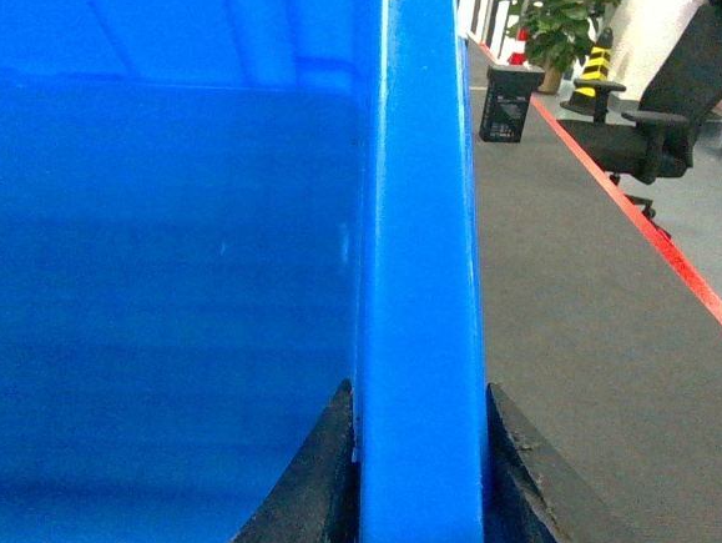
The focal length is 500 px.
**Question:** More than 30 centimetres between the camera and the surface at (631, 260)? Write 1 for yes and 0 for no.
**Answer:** 1

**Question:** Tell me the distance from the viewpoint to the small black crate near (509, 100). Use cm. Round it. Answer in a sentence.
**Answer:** The small black crate near (509, 100) sits about 97 centimetres away.

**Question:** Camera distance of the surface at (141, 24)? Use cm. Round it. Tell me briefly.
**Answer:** 25 centimetres or so.

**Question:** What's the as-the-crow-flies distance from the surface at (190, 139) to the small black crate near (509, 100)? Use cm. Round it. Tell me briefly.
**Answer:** Roughly 84 centimetres.

